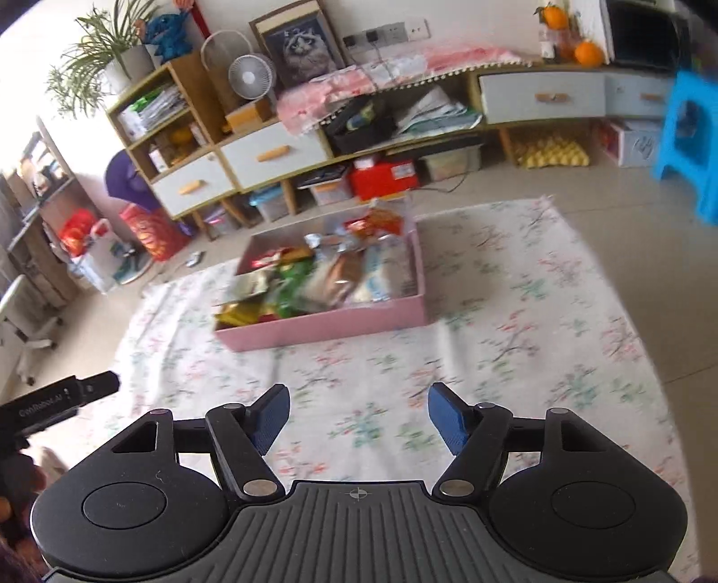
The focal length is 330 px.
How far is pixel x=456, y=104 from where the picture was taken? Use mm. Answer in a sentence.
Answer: Measured from the camera, pixel x=456, y=104 is 913 millimetres away.
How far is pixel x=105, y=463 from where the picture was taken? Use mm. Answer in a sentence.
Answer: Measured from the camera, pixel x=105, y=463 is 52 millimetres away.
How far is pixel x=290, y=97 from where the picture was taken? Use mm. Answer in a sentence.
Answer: Measured from the camera, pixel x=290, y=97 is 949 millimetres away.
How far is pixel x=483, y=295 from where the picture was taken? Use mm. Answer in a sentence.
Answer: Measured from the camera, pixel x=483, y=295 is 343 millimetres away.
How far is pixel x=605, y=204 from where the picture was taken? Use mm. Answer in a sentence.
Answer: Measured from the camera, pixel x=605, y=204 is 791 millimetres away.
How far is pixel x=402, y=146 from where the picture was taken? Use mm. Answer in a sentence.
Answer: Measured from the camera, pixel x=402, y=146 is 1001 millimetres away.
